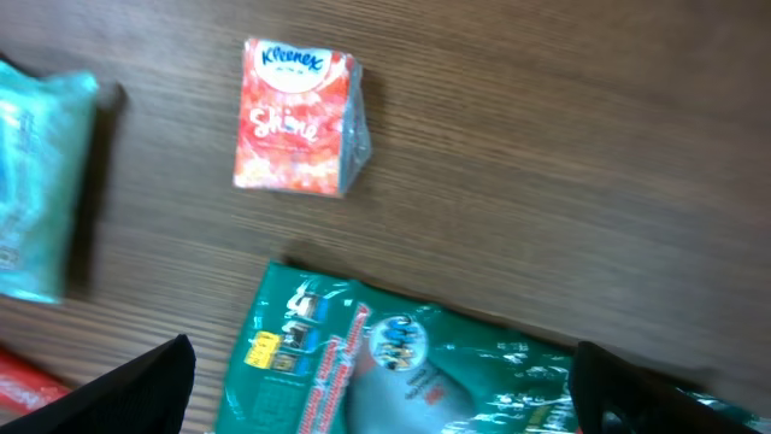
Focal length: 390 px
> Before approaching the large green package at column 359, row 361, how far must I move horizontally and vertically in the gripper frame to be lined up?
Left: 1.3 cm, down: 9.3 cm.
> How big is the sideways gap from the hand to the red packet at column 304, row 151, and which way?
Left: 3.8 cm.
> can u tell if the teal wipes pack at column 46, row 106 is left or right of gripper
Left.
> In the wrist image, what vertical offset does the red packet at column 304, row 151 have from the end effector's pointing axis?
Up: 2.1 cm.
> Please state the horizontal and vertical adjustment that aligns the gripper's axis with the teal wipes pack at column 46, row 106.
Left: 16.4 cm, up: 4.1 cm.
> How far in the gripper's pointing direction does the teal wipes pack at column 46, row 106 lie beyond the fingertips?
12.0 cm.
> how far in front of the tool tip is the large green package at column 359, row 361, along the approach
9.3 cm.
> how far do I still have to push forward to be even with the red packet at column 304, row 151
11.3 cm.
